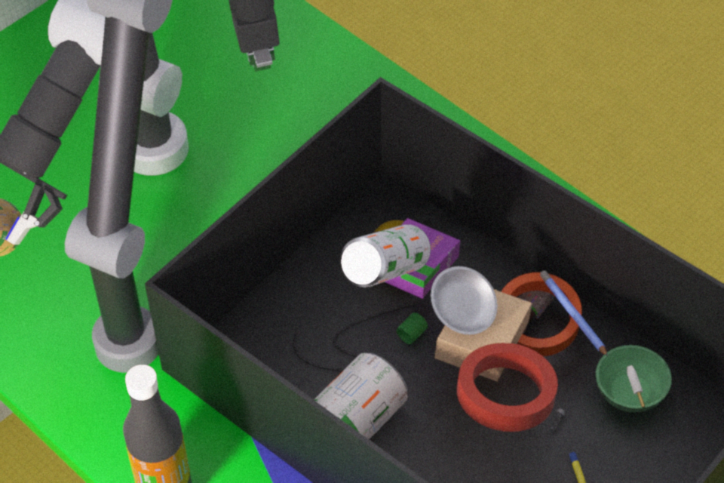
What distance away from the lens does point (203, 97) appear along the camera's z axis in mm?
2178

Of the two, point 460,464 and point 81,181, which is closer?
point 460,464

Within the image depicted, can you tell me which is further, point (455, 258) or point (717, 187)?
point (717, 187)

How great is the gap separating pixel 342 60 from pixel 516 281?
0.471 metres

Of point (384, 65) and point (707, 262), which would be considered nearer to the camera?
point (384, 65)

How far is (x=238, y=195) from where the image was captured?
81.65 inches

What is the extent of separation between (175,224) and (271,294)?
0.550 feet

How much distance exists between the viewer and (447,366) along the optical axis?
75.04 inches

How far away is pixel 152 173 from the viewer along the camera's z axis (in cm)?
208.9

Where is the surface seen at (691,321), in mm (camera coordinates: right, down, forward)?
(371, 90, 1841)

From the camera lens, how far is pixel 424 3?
11.243 ft

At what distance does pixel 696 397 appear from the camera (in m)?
1.875

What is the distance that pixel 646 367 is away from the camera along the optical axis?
188.5 cm

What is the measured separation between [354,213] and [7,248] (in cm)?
44.9

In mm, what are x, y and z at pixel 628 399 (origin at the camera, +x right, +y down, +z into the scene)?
(305, 181, 1870)

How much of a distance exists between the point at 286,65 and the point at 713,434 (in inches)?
30.28

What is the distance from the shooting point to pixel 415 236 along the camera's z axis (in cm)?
181.8

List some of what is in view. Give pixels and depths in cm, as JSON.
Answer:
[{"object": "bowl", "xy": [464, 300], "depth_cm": 183.6}]
